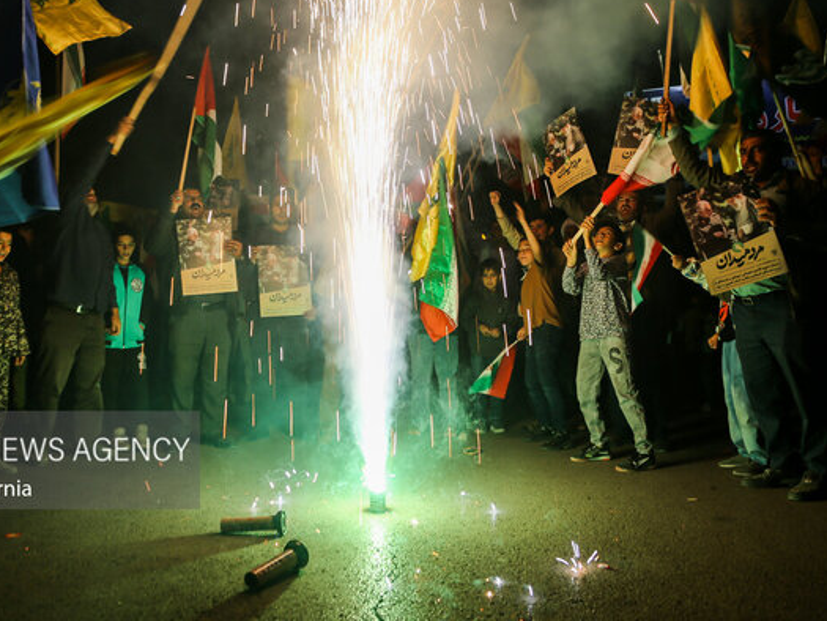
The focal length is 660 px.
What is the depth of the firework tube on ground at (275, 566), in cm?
328.7
